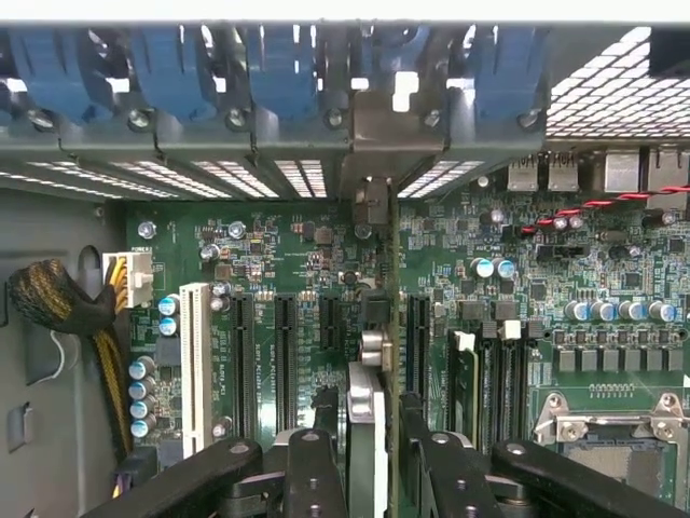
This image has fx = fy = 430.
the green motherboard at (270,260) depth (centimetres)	19.8
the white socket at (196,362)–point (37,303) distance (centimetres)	7.2
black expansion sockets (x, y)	(286,345)
